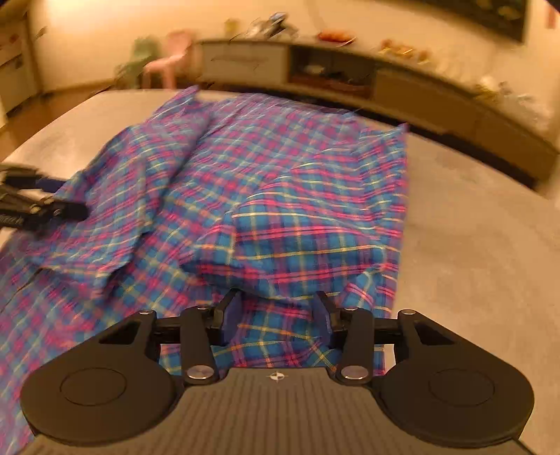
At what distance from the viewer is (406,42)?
116.3cm

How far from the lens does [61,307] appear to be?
15.0cm

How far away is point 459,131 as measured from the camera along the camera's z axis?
1.077m

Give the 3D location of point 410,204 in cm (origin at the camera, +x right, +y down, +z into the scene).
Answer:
(13.6, -3.0, 24.5)

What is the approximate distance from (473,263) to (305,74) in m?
1.622

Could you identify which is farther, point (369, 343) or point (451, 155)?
point (451, 155)

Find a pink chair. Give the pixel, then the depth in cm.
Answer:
(168, 59), 183.6 cm

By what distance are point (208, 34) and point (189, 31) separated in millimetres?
220

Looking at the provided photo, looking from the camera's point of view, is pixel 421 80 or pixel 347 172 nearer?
pixel 347 172

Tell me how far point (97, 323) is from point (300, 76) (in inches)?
66.68

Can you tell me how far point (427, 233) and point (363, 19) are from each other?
5.568 ft

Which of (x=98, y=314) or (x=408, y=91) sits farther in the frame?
(x=408, y=91)

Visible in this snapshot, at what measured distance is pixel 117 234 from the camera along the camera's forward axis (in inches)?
7.84

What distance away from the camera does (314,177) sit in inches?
10.00

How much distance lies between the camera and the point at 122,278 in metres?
0.176

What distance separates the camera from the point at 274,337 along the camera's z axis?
159 mm

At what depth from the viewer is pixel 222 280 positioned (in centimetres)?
16.8

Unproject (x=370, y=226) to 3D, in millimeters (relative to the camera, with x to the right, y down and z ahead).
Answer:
(79, -7, 214)
